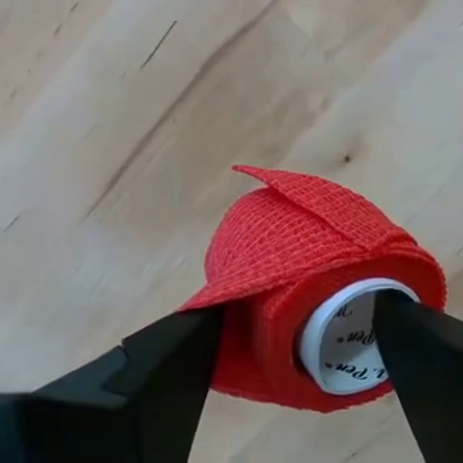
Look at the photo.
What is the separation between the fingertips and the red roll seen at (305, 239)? 0.022 m
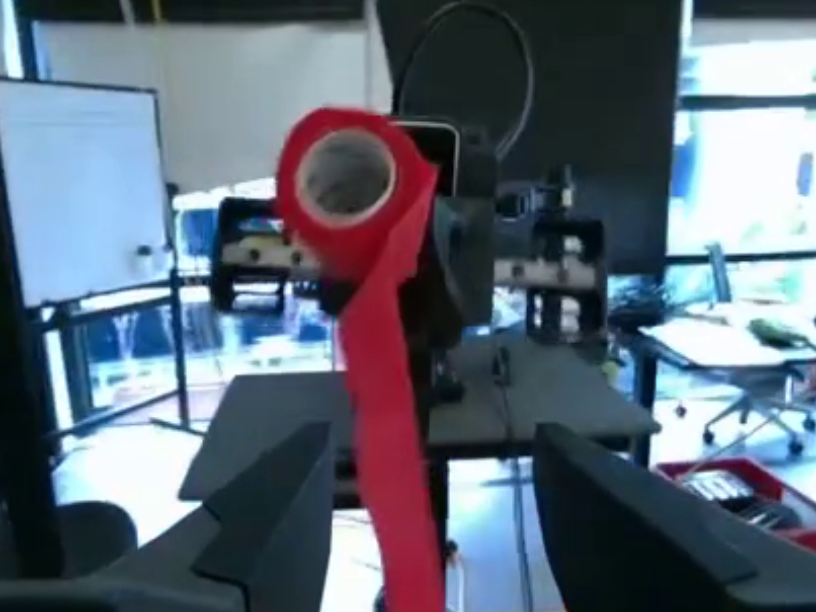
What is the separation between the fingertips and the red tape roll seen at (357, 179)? 0.076 m
